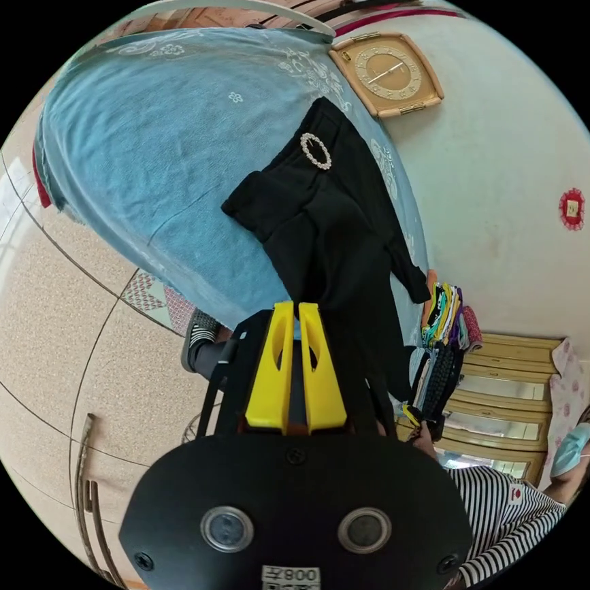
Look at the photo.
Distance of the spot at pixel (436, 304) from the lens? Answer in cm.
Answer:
88.0 centimeters.
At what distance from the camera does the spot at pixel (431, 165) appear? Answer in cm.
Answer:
59.8 centimeters.
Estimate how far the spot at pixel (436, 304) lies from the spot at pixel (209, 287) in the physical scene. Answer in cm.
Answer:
111.0 centimeters.
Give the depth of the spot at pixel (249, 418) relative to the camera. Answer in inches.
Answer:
2.3 inches.
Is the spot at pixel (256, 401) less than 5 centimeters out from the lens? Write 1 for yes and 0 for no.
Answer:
0
